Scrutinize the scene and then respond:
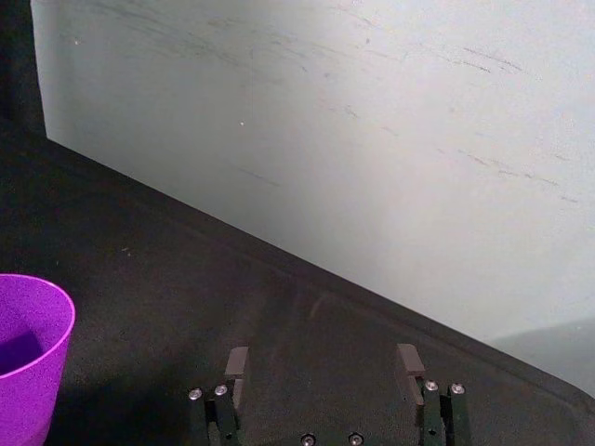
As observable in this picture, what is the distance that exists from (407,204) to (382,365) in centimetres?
40.4

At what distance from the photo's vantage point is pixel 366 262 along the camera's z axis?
0.745m

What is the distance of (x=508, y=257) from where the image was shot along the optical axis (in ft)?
2.140

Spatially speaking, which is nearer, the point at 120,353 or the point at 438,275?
the point at 120,353

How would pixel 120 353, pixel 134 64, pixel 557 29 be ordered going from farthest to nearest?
pixel 134 64 → pixel 557 29 → pixel 120 353

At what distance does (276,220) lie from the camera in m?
0.774

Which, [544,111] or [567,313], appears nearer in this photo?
[544,111]

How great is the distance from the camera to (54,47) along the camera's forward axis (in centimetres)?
79.2

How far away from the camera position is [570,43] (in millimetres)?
512

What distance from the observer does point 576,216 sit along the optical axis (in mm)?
591

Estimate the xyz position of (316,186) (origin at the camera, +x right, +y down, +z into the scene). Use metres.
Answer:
(0.039, -0.073, 0.717)

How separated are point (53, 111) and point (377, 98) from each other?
756 millimetres

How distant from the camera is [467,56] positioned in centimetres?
55.8

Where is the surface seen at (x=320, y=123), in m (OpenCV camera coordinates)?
(0.043, -0.184, 0.669)

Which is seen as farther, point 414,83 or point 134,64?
point 134,64

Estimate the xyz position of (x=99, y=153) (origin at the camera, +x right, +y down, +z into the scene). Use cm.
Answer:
(-46.5, -16.5, 86.0)

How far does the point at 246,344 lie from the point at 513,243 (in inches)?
21.41

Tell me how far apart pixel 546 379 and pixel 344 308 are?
0.678 ft

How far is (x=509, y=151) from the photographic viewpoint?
1.929 feet

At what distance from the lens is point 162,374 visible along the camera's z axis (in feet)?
0.876

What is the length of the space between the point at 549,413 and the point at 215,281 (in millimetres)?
333

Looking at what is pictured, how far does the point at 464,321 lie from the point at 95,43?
3.108 ft

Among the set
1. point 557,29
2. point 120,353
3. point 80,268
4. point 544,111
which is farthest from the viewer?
point 544,111
